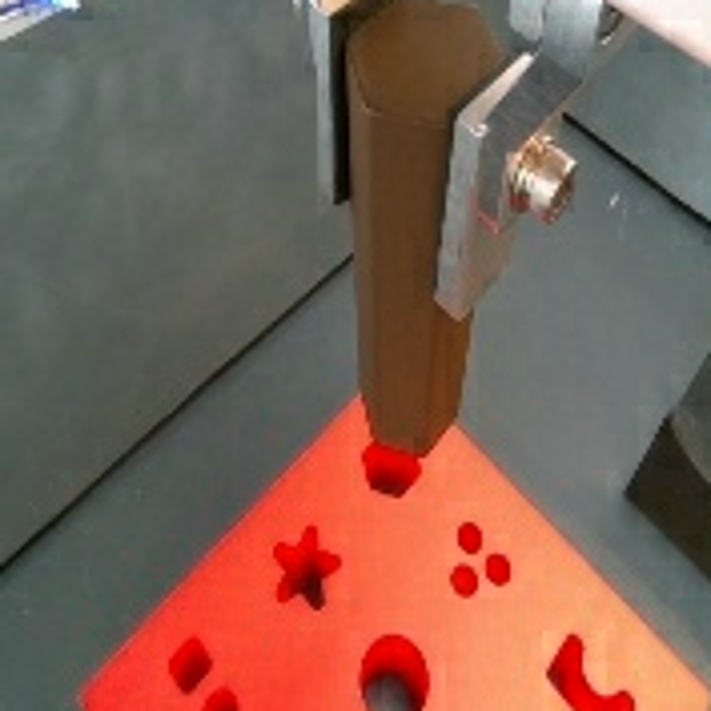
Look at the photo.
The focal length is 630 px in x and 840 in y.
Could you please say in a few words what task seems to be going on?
Inserting a peg into a matching hole
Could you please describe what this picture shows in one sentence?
A metal gripper holds a brown hexagonal peg above a red board with variously shaped holes, on a dark grey surface.
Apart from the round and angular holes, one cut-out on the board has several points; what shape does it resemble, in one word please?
Star
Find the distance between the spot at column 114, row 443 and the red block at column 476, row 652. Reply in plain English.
Roughly 254 mm.
